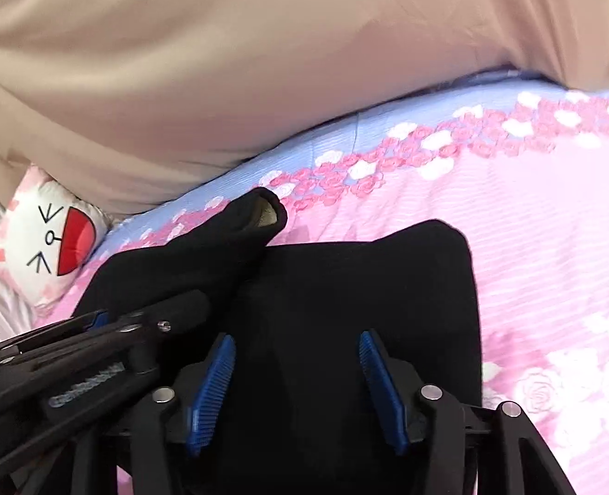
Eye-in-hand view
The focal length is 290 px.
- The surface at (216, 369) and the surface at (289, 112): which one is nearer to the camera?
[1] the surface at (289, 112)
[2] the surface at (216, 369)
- 2
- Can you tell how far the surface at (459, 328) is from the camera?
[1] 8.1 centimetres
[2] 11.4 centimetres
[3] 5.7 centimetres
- 2
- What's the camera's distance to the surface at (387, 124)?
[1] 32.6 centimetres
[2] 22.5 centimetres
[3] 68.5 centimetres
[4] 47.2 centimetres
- 1
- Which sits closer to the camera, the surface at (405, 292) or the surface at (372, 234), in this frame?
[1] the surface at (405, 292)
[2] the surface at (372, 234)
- 1
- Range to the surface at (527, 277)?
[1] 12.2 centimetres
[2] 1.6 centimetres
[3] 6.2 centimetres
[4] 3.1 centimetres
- 1
